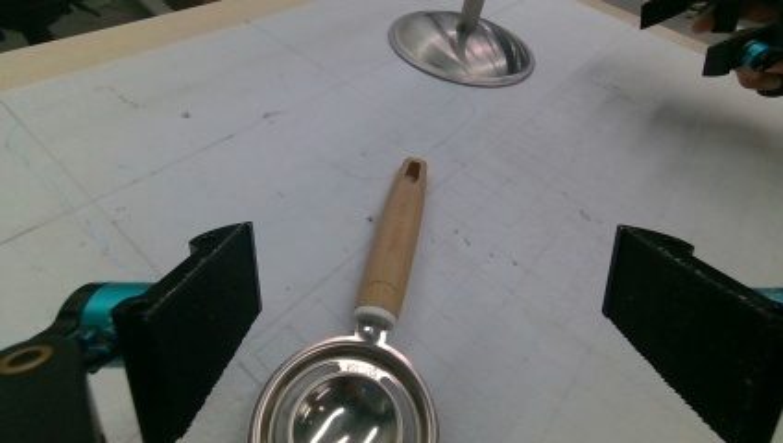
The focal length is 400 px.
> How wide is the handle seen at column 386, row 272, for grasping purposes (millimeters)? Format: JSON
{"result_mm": 21}
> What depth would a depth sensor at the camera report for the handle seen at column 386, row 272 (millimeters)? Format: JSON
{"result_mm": 195}
